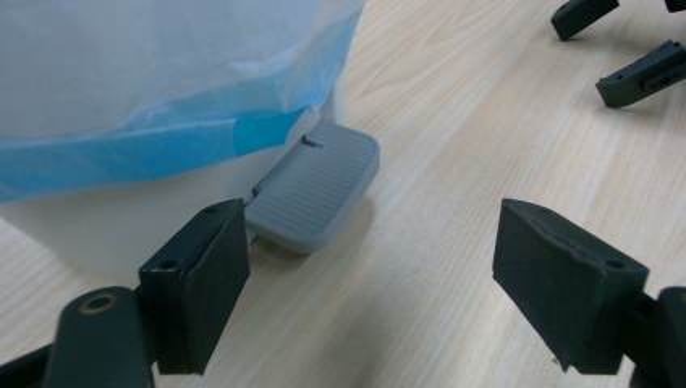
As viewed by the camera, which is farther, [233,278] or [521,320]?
[521,320]

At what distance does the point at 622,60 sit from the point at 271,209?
0.280 meters

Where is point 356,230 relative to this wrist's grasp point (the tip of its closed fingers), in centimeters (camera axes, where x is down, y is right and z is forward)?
(1.0, -0.3, 6.1)

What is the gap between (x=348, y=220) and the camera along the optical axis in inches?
7.02

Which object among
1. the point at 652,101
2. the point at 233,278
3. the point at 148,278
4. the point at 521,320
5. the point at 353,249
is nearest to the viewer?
the point at 148,278

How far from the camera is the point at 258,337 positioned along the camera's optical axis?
0.473 ft

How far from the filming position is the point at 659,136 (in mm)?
206

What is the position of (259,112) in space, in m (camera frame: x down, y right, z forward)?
(-0.021, -0.021, 0.089)

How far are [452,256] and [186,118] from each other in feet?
0.420

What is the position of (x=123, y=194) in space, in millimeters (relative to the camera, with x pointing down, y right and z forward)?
(0, -69, 109)

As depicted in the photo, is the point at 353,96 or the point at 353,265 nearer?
the point at 353,265

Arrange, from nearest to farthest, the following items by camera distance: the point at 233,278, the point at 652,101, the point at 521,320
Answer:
the point at 233,278 → the point at 521,320 → the point at 652,101

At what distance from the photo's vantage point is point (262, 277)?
0.161 meters

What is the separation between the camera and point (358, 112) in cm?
23.2

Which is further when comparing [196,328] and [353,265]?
[353,265]

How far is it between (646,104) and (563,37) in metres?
0.084

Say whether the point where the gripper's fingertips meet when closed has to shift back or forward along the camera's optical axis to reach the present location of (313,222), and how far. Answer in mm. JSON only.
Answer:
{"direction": "forward", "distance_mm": 29}

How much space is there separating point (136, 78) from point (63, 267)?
0.140 m

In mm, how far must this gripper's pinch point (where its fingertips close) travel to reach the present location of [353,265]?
55

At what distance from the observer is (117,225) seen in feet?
0.394

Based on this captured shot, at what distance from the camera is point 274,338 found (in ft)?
0.471

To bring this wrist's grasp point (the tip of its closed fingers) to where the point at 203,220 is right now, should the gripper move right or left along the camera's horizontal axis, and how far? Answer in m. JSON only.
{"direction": "left", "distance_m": 0.041}

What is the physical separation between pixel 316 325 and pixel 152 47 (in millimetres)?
116

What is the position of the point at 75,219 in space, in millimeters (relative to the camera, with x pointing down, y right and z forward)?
(8, -90, 116)

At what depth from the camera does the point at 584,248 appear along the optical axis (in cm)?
6.6

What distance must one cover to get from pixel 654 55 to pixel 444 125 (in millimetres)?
121

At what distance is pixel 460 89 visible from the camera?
24.3 centimetres
